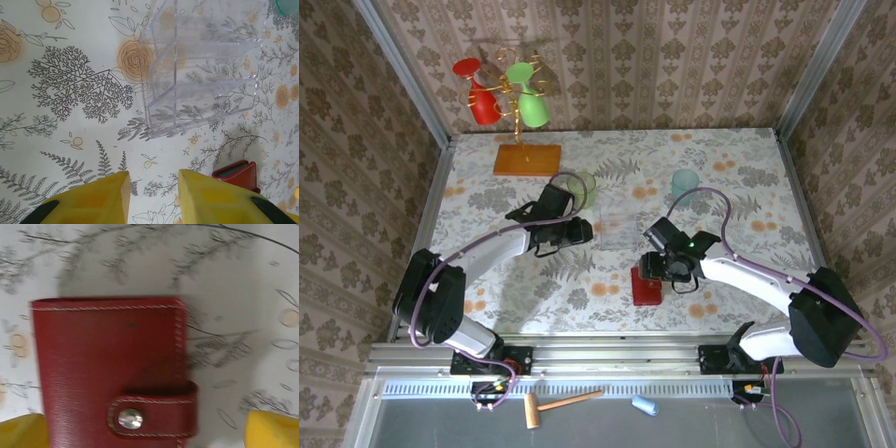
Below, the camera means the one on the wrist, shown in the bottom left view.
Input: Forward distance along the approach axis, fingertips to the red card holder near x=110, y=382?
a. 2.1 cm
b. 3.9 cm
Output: b.
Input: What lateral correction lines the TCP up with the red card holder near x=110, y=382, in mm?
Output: 16 mm left
